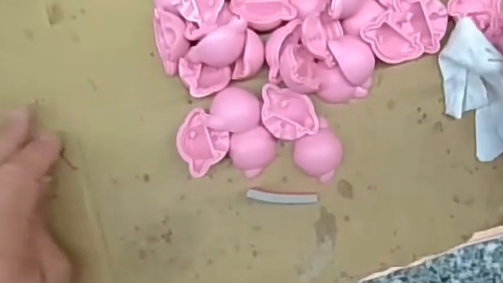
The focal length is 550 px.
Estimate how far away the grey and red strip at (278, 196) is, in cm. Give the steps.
Opposite edges: (245, 194), (318, 200)
True span ≈ 4.2 cm
Apparent span = √((318 − 245)² + (200 − 194)²) = 73 px
Depth = focal length × true span / apparent span = 550 × 4.2 / 73 = 31.6 cm
